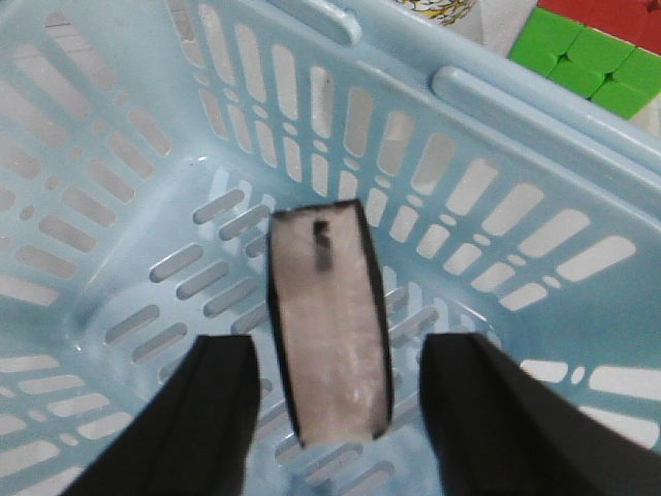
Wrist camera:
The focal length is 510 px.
Question: Could you tell me whether the tissue would fit into a gap 0.5 inches wide?
Answer: No.

Question: What's the camera's distance to the tissue? Use a full sentence.
Answer: Measured from the camera, the tissue is 4.8 inches away.

Question: Could you estimate how far the basket is from the camera? Use a full sentence.
Answer: The basket is at a depth of 13.1 inches.

Question: real length of the tissue? Use a full sentence.
Answer: Tip to tip, the tissue measures about 2.2 inches.

Question: what's the real distance the basket at (135,206) to the tissue at (327,331)
Use a full sentence.
Answer: The basket and the tissue sit about 9.9 inches from each other.

